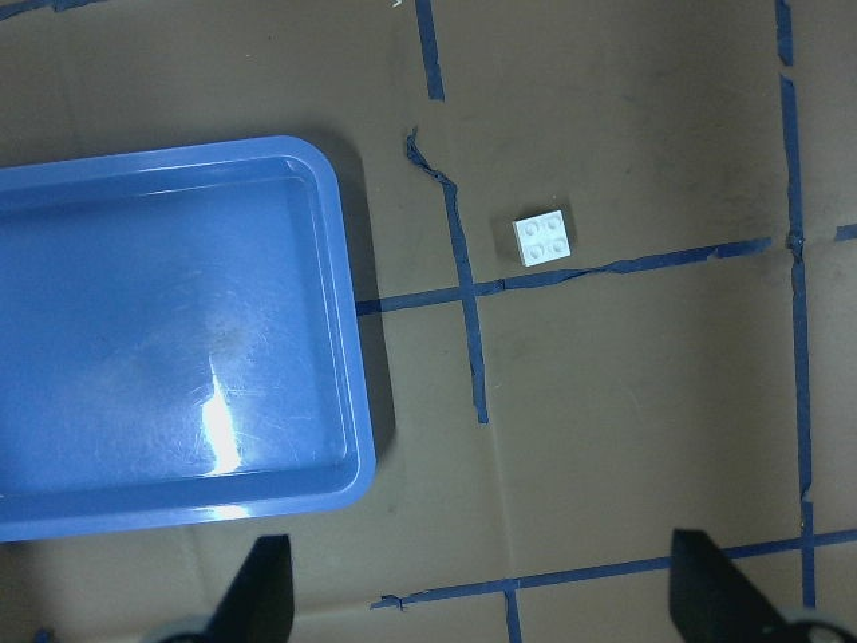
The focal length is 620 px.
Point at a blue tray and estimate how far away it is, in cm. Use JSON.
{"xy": [182, 387], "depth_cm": 46.5}
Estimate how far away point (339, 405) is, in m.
0.465
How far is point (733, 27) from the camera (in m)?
0.414
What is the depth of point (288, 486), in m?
0.458
